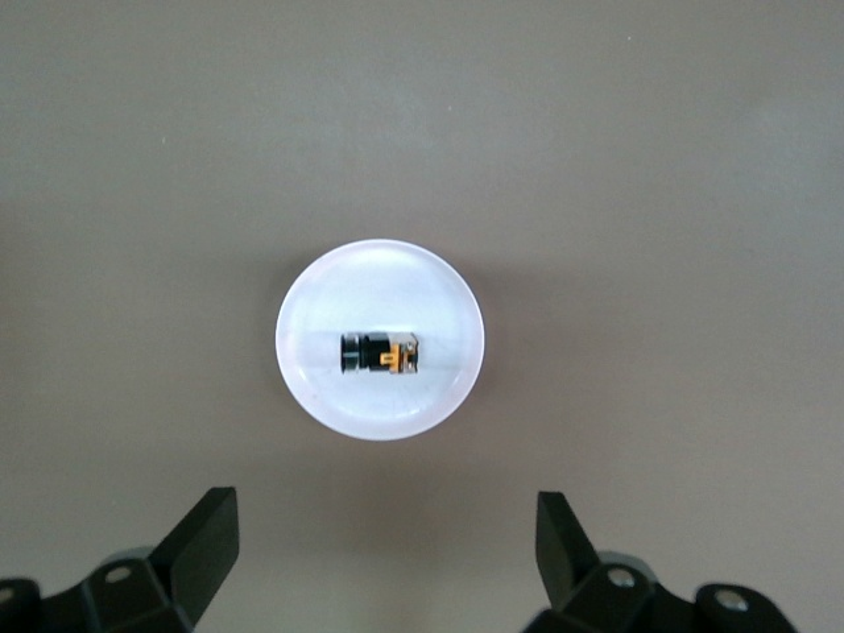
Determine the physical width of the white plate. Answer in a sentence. The estimated width of the white plate is 18.5 cm.
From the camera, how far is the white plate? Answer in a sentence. From the lens, the white plate is about 45.9 cm away.
